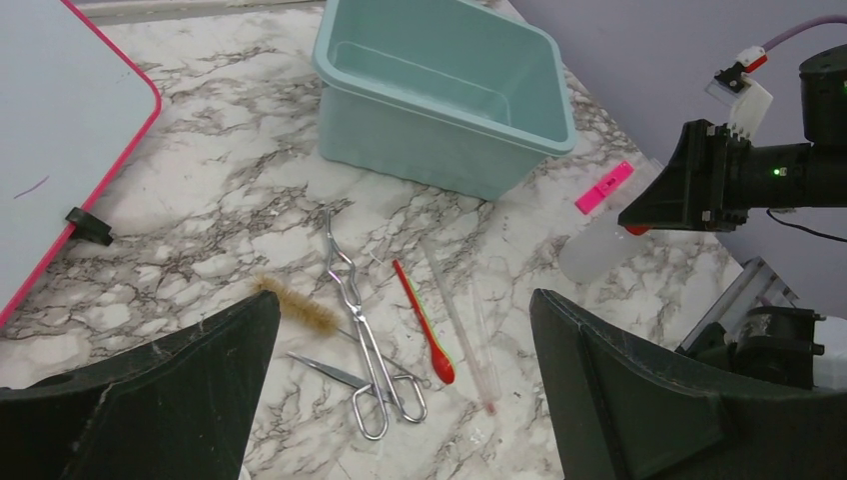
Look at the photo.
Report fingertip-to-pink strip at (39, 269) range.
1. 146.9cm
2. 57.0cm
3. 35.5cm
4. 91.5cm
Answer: 3
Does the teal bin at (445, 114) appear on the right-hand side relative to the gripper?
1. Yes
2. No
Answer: 1
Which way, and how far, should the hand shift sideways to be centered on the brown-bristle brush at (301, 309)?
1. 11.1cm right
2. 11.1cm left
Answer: 2
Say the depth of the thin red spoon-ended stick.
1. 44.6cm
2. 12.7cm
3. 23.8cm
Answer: 1
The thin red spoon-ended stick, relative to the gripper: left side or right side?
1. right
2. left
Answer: 1
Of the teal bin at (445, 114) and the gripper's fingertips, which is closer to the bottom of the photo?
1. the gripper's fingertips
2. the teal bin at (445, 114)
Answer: 1
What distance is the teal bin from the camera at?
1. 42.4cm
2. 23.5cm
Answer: 1
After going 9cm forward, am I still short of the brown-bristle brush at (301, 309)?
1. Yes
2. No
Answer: 1
